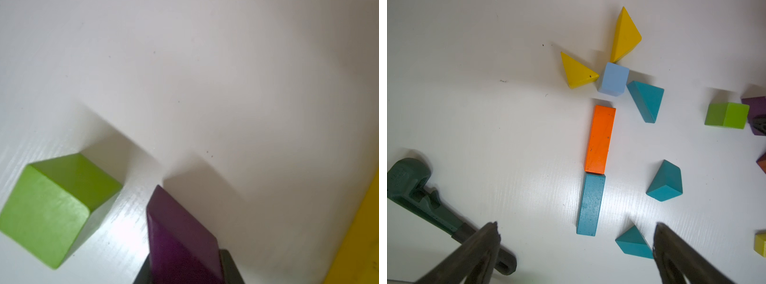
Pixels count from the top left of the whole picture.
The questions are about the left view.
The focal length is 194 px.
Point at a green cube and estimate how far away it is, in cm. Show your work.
Pixel: (53, 211)
Edge pixels: (19, 176), (84, 225)
Apparent span = √((84 − 19)² + (225 − 176)²) = 81 px
Physical span ≈ 3.0 cm
Depth = focal length × physical span ÷ apparent span = 194 × 3.0 ÷ 81 = 7.2 cm
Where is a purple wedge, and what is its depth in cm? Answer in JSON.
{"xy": [179, 253], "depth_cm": 7.4}
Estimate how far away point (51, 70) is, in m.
0.10
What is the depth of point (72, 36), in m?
0.09
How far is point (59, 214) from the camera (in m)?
0.08
